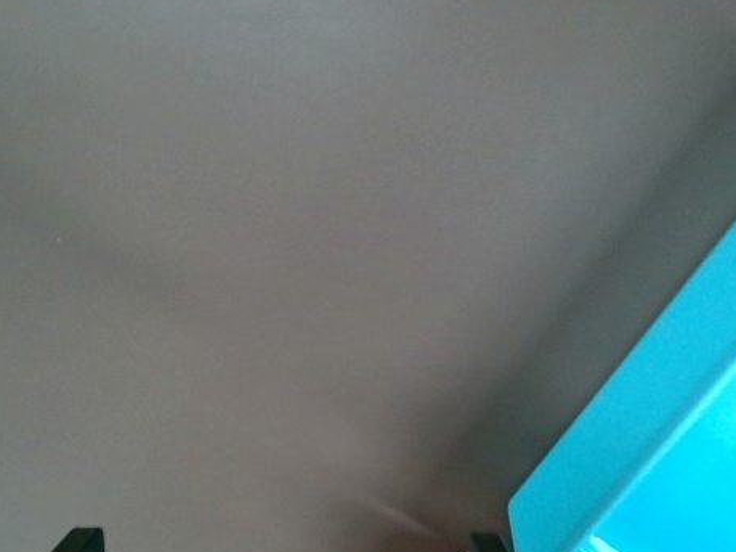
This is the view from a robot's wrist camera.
**how far away is the spot at pixel [303, 5] from the camera in this shot
Report lengths in centimetres.**
34.7 centimeters, roughly.

**Distance, the spot at pixel [696, 289] to the spot at pixel [446, 270] in centimetres?**
roughly 13.6 centimeters

**Judging from the image, how far is the spot at pixel [149, 549] from the spot at pixel [687, 478] in centimetres?**
They're about 35.2 centimeters apart.

**Compute the depth of the spot at pixel [446, 270] in camera coordinates. Report lengths in centimetres.**
About 36.8 centimeters.

**Depth estimate for the spot at pixel [194, 28], please. Report lengths in centimetres.**
Estimated at 34.9 centimeters.

**How far off is the spot at pixel [696, 289] from whoever took this picture in centimetres?**
That's 34.8 centimeters.

